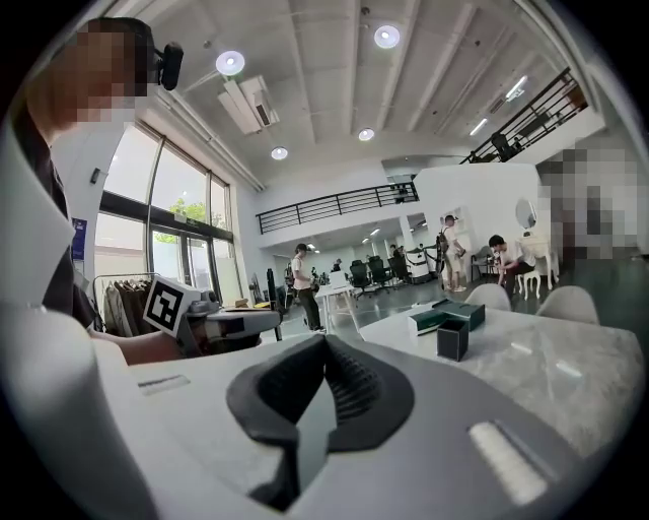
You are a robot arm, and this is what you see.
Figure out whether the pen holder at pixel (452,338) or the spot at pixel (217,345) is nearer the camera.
The spot at pixel (217,345) is nearer.
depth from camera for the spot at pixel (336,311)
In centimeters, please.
I'd say 321.2 cm.
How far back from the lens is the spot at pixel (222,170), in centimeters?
It's roughly 356.9 cm from the lens.
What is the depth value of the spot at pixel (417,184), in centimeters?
Roughly 487.5 cm.
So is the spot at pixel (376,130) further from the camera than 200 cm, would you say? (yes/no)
yes
